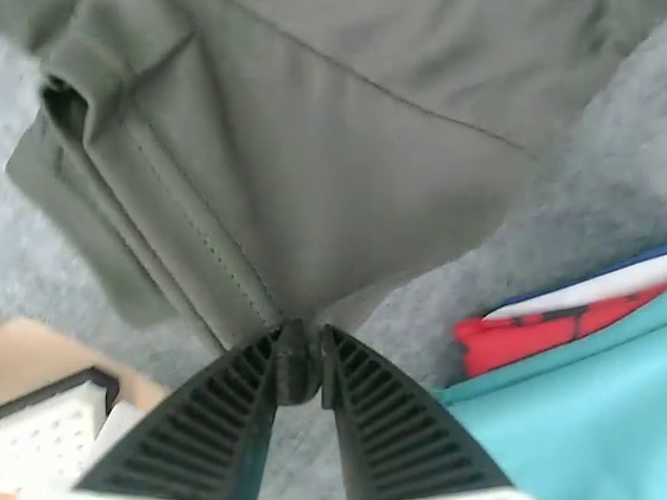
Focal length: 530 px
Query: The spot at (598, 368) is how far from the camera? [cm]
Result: Approx. 20.8 cm.
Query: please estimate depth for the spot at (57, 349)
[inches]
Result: Approx. 9.9 in.
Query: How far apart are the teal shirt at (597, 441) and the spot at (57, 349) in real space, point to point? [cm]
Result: Approx. 23.9 cm.
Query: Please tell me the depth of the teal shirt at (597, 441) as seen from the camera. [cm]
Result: Approx. 21.9 cm.
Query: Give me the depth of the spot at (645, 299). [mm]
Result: Approx. 214 mm.
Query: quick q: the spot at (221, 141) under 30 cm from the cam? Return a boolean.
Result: True
